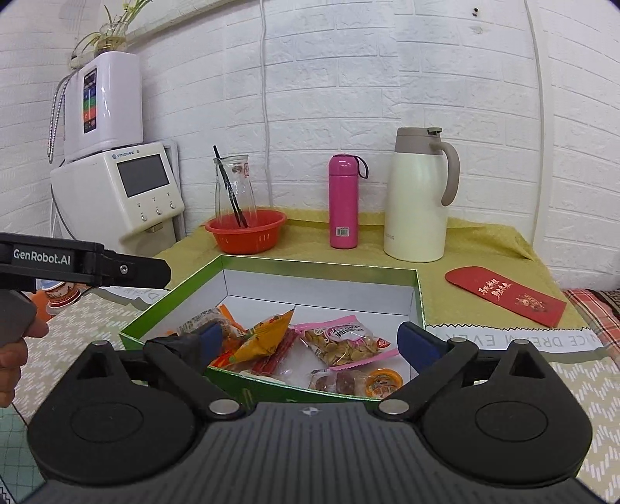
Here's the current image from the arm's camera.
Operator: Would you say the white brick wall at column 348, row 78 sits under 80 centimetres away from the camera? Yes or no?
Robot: yes
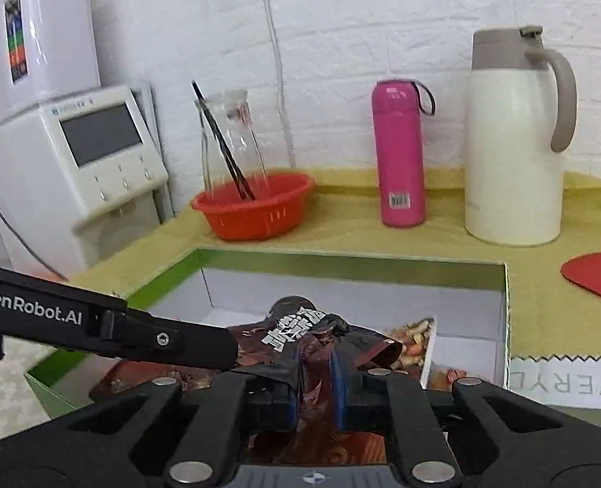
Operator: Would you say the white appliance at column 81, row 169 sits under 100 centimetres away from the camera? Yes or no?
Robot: yes
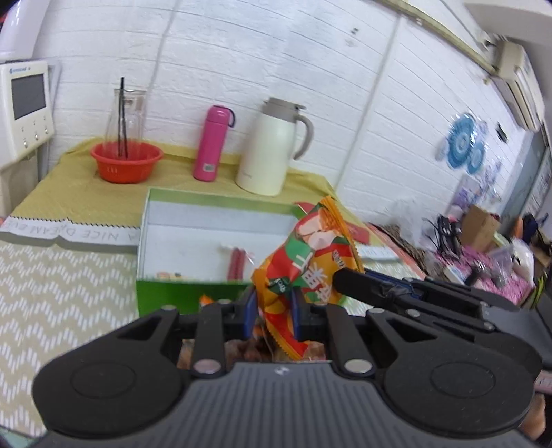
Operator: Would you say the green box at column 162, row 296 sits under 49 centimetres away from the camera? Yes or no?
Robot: yes
